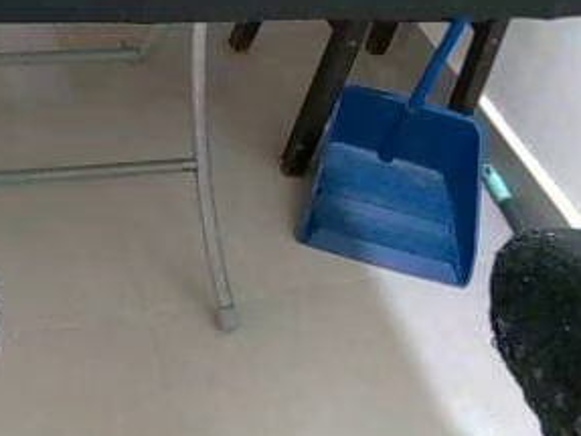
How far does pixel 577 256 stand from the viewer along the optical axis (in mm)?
89

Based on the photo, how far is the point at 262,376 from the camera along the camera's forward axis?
0.935 m

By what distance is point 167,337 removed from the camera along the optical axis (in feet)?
3.047

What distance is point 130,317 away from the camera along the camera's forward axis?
3.048 ft

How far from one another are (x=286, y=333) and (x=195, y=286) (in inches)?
4.74

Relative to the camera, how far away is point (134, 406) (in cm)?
86.9

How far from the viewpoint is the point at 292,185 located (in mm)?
1143

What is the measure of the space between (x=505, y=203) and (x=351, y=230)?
0.944 ft

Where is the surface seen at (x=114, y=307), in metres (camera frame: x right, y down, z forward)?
(-0.202, 0.102, 0.932)

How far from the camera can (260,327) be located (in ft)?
3.194

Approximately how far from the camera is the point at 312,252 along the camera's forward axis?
1075 mm

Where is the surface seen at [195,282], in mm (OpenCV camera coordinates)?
(-115, 78, 986)

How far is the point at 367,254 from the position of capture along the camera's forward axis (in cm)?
107.5

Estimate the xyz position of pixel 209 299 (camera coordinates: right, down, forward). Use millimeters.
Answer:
(-97, 96, 977)
